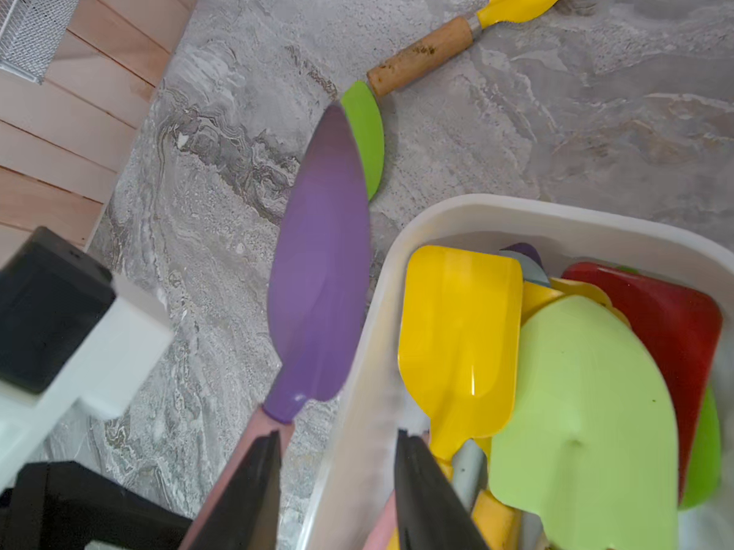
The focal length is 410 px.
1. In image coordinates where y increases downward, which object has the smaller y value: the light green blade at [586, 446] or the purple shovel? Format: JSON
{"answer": "the purple shovel"}
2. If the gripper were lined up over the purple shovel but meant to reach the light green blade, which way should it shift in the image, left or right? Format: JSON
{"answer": "right"}
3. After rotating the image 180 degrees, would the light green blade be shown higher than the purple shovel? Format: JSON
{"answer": "yes"}
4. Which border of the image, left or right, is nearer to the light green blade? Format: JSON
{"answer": "right"}
